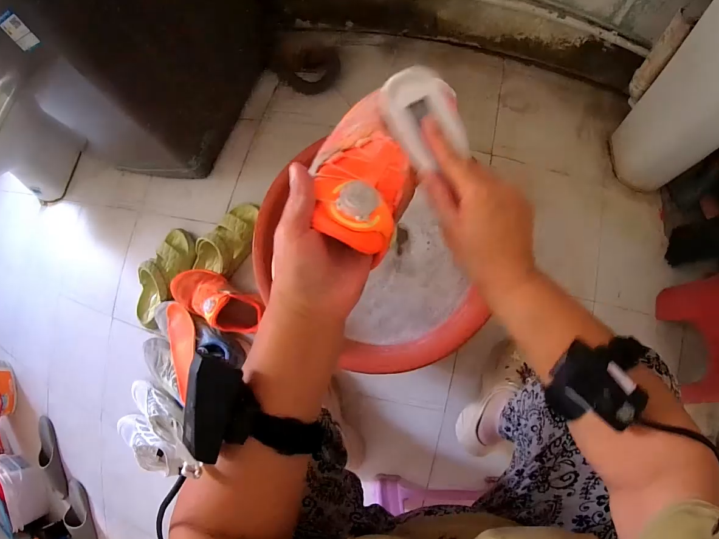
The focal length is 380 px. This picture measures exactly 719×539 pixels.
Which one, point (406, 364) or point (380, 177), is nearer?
point (380, 177)

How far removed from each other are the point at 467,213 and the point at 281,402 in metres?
0.19

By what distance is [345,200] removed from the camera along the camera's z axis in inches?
10.45

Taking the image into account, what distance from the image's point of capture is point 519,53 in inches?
33.80

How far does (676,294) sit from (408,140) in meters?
0.90

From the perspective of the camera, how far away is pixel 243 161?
0.90 meters

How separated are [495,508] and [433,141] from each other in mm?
405

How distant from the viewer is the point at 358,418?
73.4cm

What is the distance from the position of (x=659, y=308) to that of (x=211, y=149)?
122.4 cm

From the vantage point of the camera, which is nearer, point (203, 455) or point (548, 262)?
point (203, 455)

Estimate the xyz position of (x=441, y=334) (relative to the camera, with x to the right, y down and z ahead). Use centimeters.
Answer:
(15.0, 12.1, 67.6)

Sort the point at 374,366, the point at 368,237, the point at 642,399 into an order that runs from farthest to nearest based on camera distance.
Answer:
1. the point at 374,366
2. the point at 368,237
3. the point at 642,399

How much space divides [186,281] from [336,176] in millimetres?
580

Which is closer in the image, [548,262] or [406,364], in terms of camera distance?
[406,364]

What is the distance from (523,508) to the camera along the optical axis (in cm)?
31.7

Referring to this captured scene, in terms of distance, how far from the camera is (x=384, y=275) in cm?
71.7

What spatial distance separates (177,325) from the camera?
0.74 metres

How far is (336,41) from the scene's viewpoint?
94.1 cm

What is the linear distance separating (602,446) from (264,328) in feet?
0.87

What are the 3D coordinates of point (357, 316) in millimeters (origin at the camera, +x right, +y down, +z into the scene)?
(-3, 86, 686)

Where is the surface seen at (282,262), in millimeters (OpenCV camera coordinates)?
(-54, -5, 259)

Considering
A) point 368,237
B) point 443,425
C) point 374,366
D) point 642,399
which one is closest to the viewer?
point 642,399

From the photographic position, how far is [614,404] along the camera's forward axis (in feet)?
0.60
